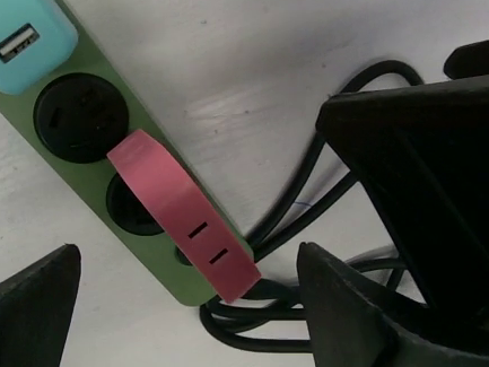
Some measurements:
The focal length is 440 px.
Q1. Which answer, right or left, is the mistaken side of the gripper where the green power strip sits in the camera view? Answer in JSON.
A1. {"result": "right"}

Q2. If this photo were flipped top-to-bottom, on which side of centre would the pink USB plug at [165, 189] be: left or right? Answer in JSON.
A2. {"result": "left"}

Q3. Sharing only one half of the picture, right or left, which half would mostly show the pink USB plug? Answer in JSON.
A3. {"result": "left"}

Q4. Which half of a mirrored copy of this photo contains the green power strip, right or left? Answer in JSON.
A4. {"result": "right"}

